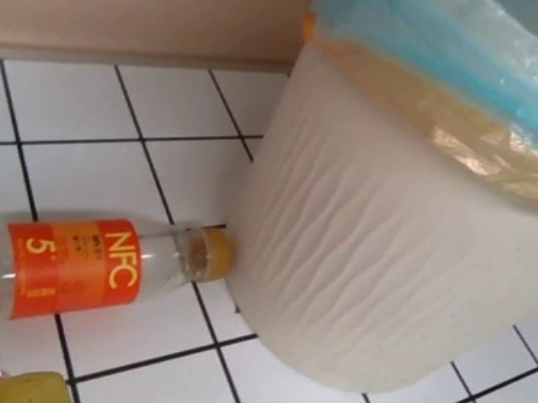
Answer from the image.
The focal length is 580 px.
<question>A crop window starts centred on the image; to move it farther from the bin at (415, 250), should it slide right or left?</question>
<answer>Left.</answer>
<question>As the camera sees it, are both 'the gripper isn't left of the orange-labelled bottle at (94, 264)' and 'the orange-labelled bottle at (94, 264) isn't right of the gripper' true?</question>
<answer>Yes.</answer>
